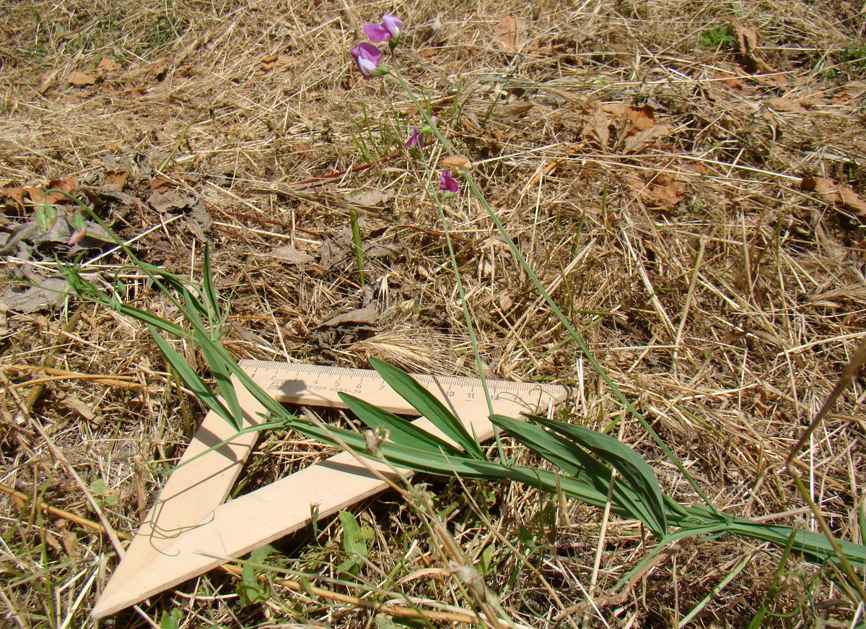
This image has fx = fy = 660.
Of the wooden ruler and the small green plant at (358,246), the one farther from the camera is the small green plant.
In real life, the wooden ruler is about 9.6 in long.
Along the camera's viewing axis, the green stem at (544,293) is 10.6 in out.
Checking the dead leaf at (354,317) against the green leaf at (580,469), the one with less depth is the green leaf.
